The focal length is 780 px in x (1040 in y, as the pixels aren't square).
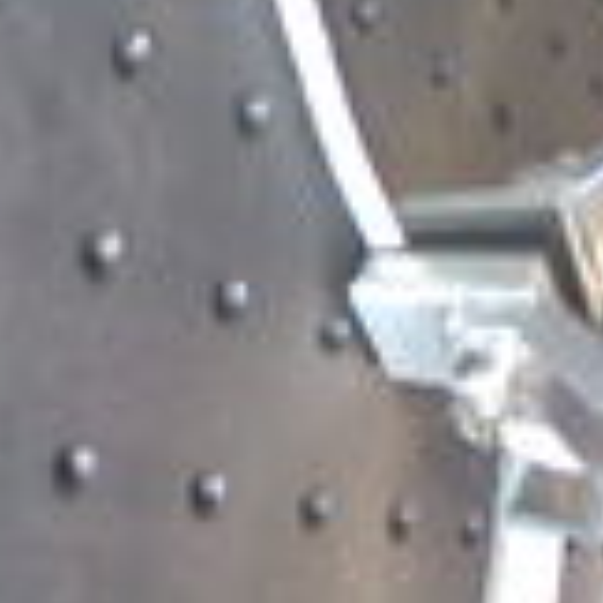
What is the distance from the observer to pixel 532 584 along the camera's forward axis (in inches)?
7.36

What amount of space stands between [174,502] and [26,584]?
27mm

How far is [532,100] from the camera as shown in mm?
195

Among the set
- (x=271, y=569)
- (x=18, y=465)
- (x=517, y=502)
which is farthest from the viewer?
(x=517, y=502)

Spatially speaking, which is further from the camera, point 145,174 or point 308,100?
point 308,100

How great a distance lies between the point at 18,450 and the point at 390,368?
7.1 cm

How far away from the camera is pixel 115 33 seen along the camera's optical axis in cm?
11.7

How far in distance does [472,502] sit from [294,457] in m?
0.056

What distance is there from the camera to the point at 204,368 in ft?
0.417

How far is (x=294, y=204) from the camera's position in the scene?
0.140 m

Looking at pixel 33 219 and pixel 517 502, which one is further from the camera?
pixel 517 502

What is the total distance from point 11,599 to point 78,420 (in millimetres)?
22

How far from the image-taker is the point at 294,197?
14.0cm

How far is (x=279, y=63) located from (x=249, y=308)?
0.111 feet

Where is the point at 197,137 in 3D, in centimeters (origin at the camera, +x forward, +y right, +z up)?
(12.7, -1.7, 2.0)

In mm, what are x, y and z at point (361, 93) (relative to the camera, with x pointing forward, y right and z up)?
(152, 12, 31)

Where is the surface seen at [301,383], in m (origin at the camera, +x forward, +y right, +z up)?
(0.141, 0.000, -0.011)

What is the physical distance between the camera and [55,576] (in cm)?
10.9

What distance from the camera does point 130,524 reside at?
117mm

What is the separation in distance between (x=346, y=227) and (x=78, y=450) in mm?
62

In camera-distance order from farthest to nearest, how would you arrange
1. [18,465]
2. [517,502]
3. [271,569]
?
[517,502]
[271,569]
[18,465]

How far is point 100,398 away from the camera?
0.114 meters

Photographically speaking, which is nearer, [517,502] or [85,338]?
[85,338]
